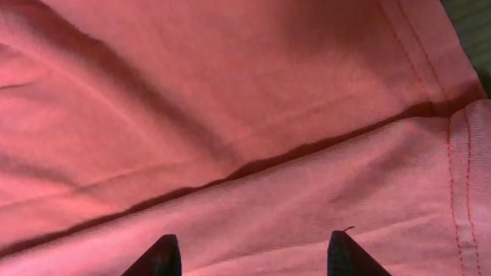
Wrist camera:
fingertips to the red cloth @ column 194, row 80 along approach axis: 8.8 cm.
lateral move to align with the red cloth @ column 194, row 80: Left by 2.6 cm.
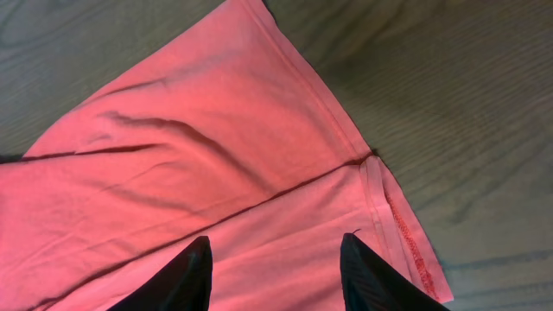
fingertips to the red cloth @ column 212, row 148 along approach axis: 20.3 cm.
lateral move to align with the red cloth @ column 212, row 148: Left by 6.7 cm.
